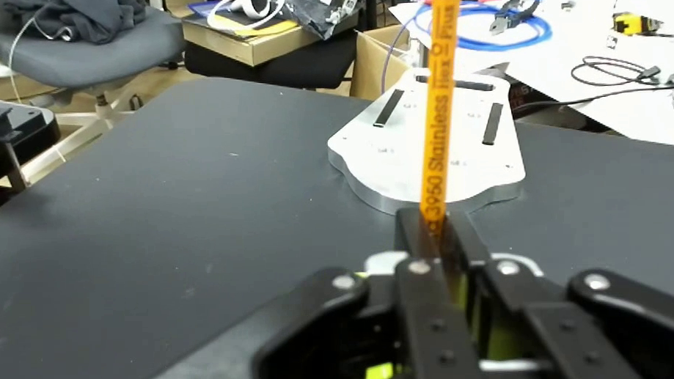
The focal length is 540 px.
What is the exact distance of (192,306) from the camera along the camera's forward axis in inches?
15.31

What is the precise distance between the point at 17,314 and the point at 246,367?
366 millimetres

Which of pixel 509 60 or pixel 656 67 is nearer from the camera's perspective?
pixel 656 67

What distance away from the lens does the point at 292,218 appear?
471mm

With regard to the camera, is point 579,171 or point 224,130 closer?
point 579,171

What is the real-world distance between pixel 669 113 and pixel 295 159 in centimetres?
48.1

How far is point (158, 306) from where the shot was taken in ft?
1.281

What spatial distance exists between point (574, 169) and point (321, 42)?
3.920 ft

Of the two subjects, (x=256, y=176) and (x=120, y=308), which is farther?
(x=256, y=176)

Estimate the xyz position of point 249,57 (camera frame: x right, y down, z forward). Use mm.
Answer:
(-238, -360, 1463)

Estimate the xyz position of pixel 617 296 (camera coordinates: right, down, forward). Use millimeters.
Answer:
(60, 23, 115)

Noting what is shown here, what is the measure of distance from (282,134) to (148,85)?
1674mm

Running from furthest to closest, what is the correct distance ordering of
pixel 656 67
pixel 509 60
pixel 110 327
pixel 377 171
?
1. pixel 509 60
2. pixel 656 67
3. pixel 377 171
4. pixel 110 327

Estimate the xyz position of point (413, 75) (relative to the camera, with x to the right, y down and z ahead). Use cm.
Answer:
(9.5, -14.1, 66.6)

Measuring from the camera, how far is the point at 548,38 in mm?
886

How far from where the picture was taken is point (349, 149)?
525mm

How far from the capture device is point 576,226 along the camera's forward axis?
0.459m

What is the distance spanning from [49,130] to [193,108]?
0.156 m

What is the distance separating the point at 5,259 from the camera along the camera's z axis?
1.415 feet

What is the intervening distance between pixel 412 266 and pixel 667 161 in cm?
52.4

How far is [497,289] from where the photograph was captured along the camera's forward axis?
119mm

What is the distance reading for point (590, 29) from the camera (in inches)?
34.86

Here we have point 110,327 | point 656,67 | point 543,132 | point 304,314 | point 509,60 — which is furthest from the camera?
point 509,60
